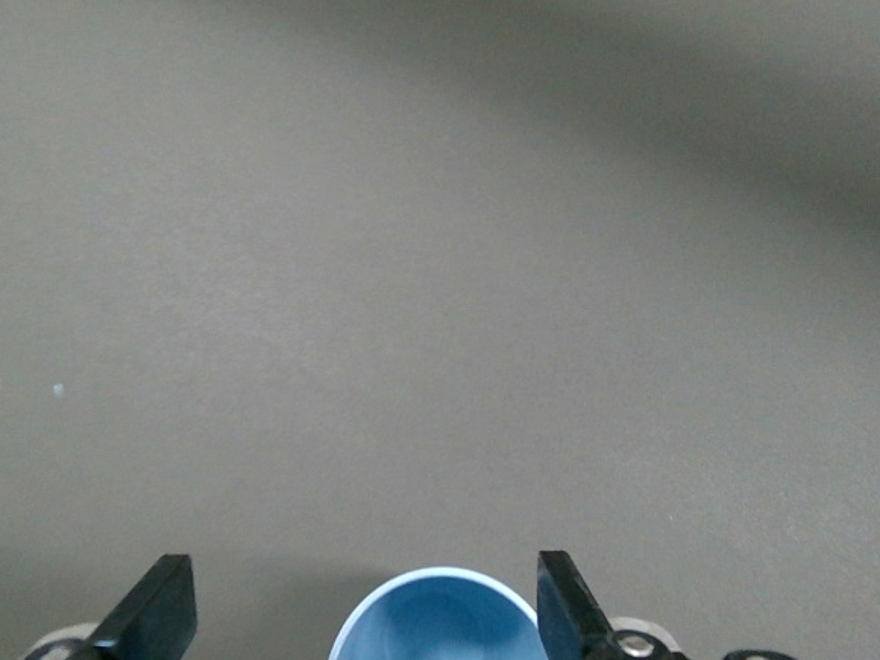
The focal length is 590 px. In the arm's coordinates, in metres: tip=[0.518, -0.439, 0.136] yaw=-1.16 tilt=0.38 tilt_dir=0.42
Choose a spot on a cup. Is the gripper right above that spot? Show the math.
Cup: pixel (439, 650)
Spot straight below the gripper: (388, 570)
Error right in the image ≈ 0.025 m
Error up in the image ≈ -0.036 m
Image right, in the arm's axes = (cos(yaw), sin(yaw)) = (cos(-1.16), sin(-1.16)) = (0.399, -0.917)
Image up, in the arm's axes = (-sin(yaw), cos(yaw)) = (0.917, 0.399)
Move = error right × image right + error up × image up = 0.025 × (0.399, -0.917) + (-0.036) × (0.917, 0.399) = (-0.023, -0.037) m
Goal = tip + move = (0.518, -0.439) + (-0.023, -0.037) = (0.495, -0.476) m
Length of the move = √((-0.023)² + (-0.037)²) = 0.044 m
Lined up (within 0.02 m)? 0.044 ≥ 0.02, so no
